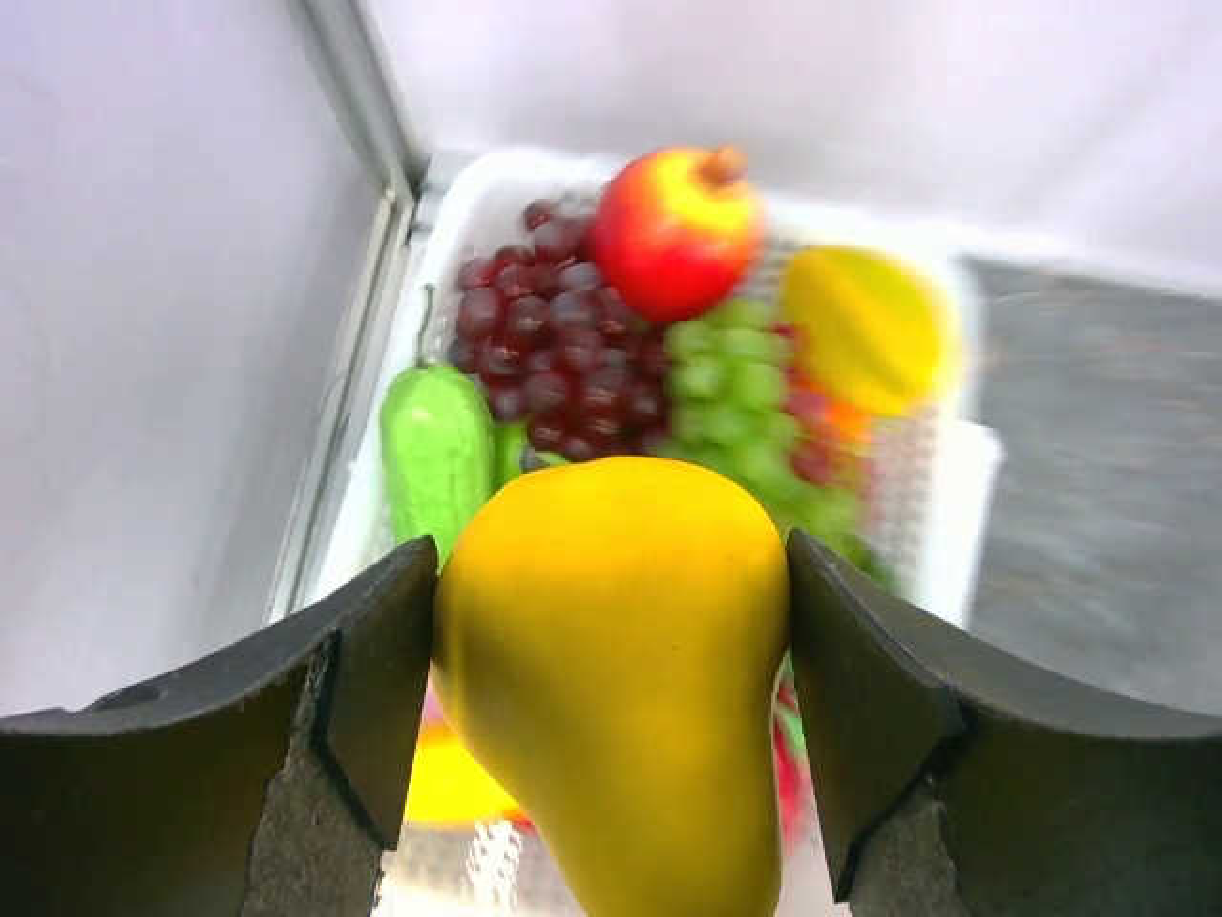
A gripper closing on the food at 676,230 needs an opening of about 0.074m.
The range from the camera to the yellow pear-shaped fruit at 613,593 is 0.117m.
The food at 676,230 appears at a camera distance of 0.309m.
